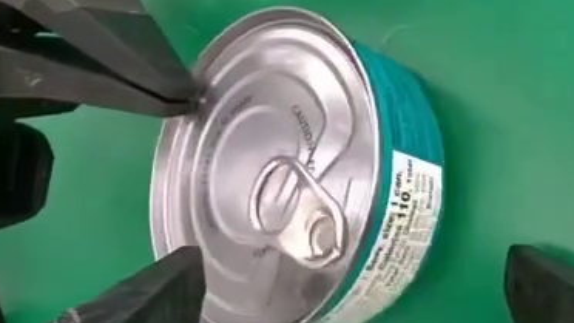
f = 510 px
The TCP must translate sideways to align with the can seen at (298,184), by 16mm left.
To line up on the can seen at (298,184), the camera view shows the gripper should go up.
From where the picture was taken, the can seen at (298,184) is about 120mm away.
